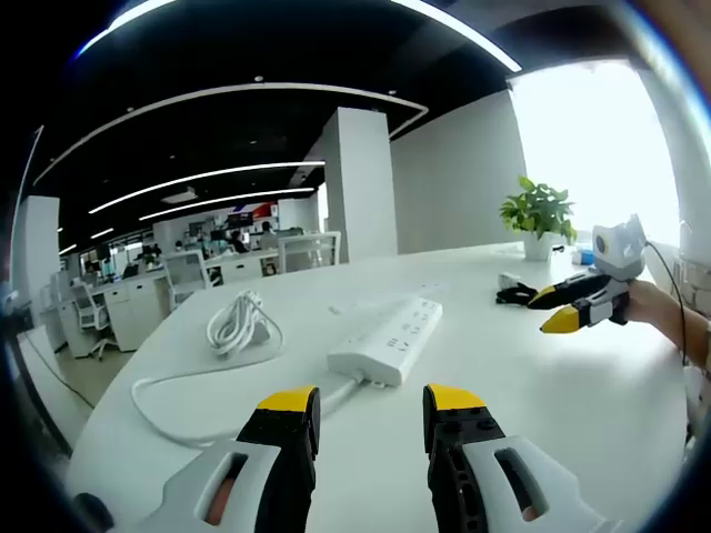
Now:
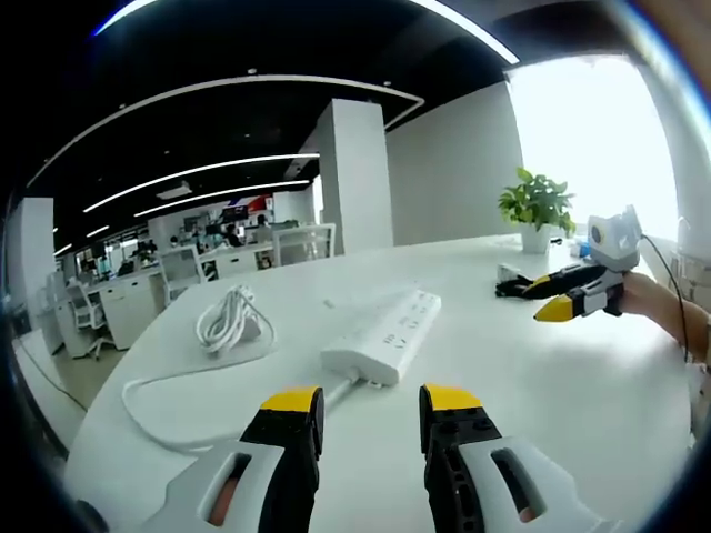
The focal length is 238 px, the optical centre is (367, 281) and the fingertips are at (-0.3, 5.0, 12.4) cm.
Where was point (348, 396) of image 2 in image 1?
[353, 396]
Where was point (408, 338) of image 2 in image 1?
[410, 342]
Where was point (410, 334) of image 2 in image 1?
[412, 339]
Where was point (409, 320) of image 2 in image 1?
[411, 326]
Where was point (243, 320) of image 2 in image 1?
[253, 324]
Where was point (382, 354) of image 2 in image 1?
[386, 356]
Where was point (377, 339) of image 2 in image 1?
[381, 342]
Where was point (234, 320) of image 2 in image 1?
[244, 323]
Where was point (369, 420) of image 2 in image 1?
[373, 418]
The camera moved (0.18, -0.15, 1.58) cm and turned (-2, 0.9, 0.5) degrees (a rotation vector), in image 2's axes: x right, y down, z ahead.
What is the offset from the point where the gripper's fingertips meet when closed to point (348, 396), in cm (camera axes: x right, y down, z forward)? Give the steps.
In image 1: (353, 396)
Lens distortion: small
Corrected for the turn = (353, 396) rotated by (2, -0.9, -0.5) degrees = (350, 386)
Parallax in y = 386 - 396 = -10 px
Pixels from centre = 386 - 281 = 105 px
Depth = (focal length * move down - pixels from centre * move ahead) / parallax = (238 * (-0.15) - 105 * 1.58) / (-10) = (-35.7 - 165.9) / (-10) = -201.6 / (-10) = 20.2 cm
Right of the camera ~ -1.7 cm
Down from the camera ~ 10.8 cm
Offset = (right, down, depth) - fingertips = (-1.7, 10.8, 20.2) - (-0.3, 5.0, 12.4) = (-1.4, 5.8, 7.8) cm
Between the fingers? no
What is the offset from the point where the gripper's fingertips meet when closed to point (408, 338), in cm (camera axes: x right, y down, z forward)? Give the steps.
In image 1: (410, 342)
Lens distortion: small
Corrected for the turn = (410, 342) rotated by (2, -0.9, -0.5) degrees = (406, 333)
Parallax in y = 333 - 338 = -5 px, too small to triangulate
Depth ~ 25.6 cm
Right of the camera ~ 4.6 cm
Down from the camera ~ 6.3 cm
Offset = (right, down, depth) - fingertips = (4.6, 6.3, 25.6) - (-0.3, 5.0, 12.4) = (4.9, 1.3, 13.2) cm
Between the fingers? no
